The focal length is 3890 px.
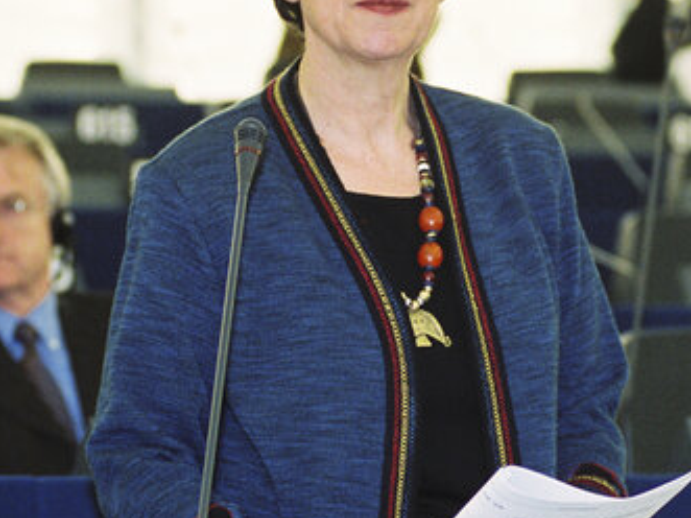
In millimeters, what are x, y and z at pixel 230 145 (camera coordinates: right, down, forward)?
(-97, -96, 3275)

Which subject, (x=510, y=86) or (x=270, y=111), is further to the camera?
(x=510, y=86)

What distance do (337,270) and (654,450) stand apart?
3681mm

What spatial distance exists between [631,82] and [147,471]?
47.5 ft

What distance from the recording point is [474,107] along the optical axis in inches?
137

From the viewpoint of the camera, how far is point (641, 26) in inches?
688

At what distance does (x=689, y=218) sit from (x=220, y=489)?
21.0 ft

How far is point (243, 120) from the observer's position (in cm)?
324

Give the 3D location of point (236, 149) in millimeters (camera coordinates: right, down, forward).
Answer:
(-86, -87, 3098)

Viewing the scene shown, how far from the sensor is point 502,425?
10.5 feet

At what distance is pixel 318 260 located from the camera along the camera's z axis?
3197 millimetres

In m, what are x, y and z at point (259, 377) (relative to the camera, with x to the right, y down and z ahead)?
(-0.07, 0.10, 3.17)

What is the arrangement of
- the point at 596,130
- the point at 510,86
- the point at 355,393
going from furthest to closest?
1. the point at 510,86
2. the point at 596,130
3. the point at 355,393

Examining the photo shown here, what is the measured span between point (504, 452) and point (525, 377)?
0.08 m

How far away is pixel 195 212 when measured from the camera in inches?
127

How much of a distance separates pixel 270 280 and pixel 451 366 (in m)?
0.17

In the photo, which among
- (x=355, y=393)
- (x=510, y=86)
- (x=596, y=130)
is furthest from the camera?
(x=510, y=86)

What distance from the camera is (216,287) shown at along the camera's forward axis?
3191 mm

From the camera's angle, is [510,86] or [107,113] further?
[510,86]

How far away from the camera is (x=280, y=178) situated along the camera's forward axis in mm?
3274

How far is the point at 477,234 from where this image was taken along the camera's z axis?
10.8 ft

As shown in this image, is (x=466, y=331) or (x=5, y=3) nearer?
(x=466, y=331)

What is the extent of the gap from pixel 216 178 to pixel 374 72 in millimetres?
212
